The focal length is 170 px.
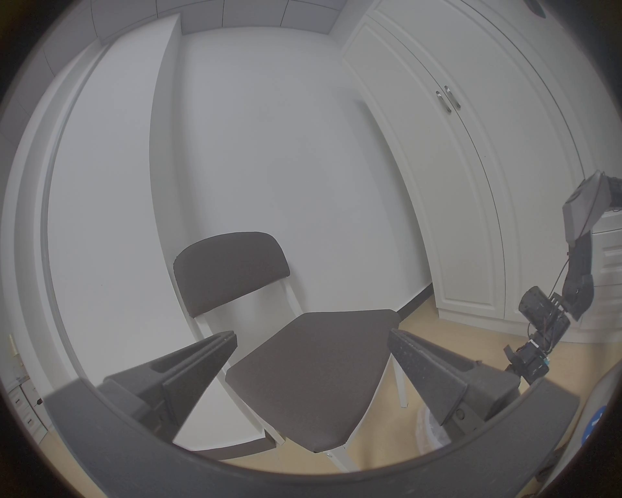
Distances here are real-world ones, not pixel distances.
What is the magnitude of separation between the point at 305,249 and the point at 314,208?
0.21 m

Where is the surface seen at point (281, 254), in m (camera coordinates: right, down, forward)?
(-0.112, 0.020, 0.641)

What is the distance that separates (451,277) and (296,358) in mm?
824

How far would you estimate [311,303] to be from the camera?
2.577 feet

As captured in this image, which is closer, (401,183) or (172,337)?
(172,337)

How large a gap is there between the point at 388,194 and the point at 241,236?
0.93 m

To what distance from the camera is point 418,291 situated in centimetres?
104.3

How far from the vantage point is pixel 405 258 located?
1.02 m

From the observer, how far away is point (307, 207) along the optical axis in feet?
2.67

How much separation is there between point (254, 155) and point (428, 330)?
132.9cm

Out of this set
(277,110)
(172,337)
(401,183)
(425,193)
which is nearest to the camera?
(172,337)

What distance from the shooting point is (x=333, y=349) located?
13.66 inches

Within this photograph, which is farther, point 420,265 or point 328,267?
point 420,265

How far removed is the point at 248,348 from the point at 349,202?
0.89m

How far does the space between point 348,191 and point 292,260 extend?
0.50 m

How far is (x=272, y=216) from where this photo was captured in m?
0.76

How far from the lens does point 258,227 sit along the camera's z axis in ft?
2.40

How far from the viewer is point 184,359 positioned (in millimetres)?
52

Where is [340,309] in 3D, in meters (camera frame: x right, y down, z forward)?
(0.156, 0.311, 0.835)

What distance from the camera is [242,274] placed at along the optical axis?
49.8 cm

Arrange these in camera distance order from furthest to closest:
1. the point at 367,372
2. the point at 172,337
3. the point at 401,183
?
the point at 401,183, the point at 172,337, the point at 367,372

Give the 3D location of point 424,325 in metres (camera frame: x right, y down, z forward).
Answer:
(0.688, 0.453, 0.832)
